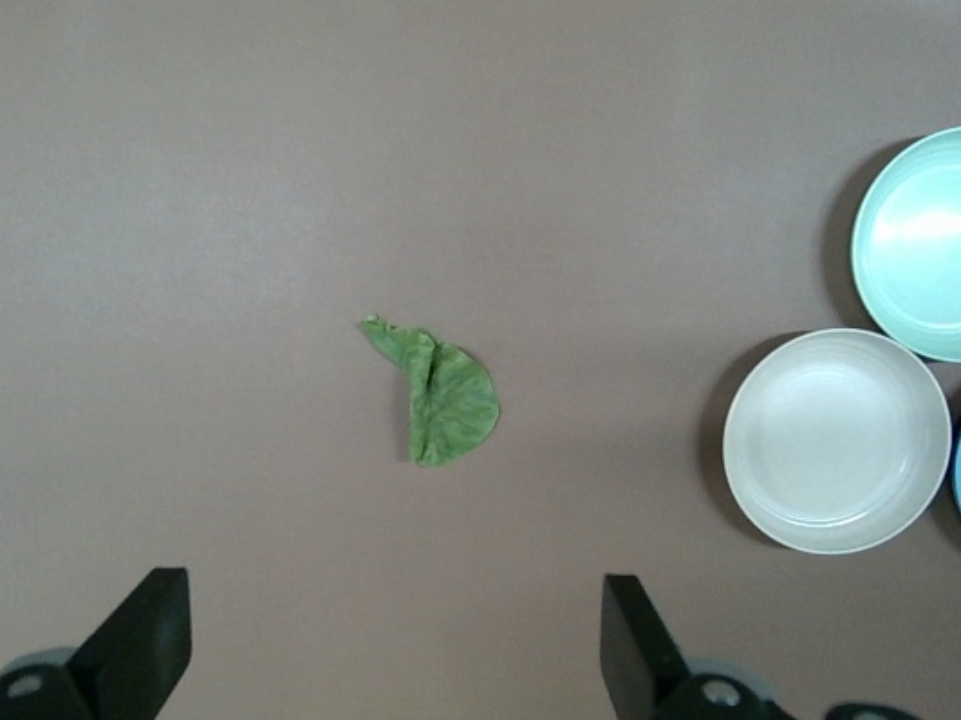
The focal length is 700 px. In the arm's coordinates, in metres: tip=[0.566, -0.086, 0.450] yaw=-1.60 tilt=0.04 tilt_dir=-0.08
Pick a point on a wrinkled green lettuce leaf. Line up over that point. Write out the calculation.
Wrinkled green lettuce leaf: at (454, 401)
Going straight down, the gripper lands at: (429, 391)
Offset right in the image ~ 0.022 m
Offset up in the image ~ -0.009 m
Image right, in the arm's axes = (cos(yaw), sin(yaw)) = (cos(-1.60), sin(-1.60)) = (-0.029, -1.000)
Image up, in the arm's axes = (-sin(yaw), cos(yaw)) = (1.000, -0.029)
Move = offset right * image right + offset up * image up = 0.022 * (-0.029, -1.000) + (-0.009) * (1.000, -0.029) = (-0.010, -0.022) m
Target = tip + move = (0.566, -0.086) + (-0.010, -0.022) = (0.556, -0.108) m
Length of the move = sqrt((-0.010)**2 + (-0.022)**2) = 0.024 m
Lined up before moving (within 0.02 m)? 0.024 >= 0.02, so no
